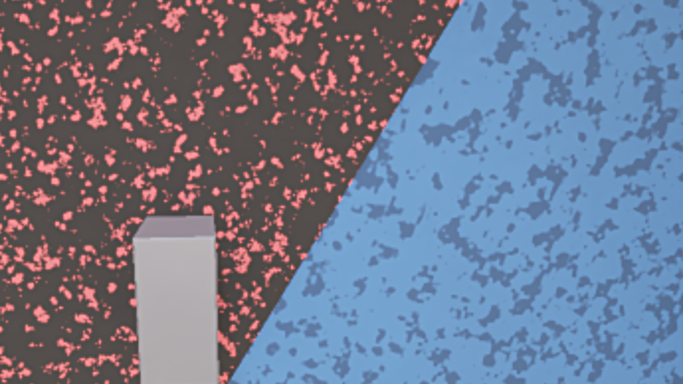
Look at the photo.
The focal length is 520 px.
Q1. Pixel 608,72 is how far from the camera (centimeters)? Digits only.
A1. 27.6

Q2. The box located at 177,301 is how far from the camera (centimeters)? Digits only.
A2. 18.3

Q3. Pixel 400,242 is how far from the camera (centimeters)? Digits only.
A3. 25.9

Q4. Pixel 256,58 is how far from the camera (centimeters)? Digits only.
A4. 23.0

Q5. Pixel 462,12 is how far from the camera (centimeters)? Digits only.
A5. 25.4

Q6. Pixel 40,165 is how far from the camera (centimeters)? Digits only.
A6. 20.9

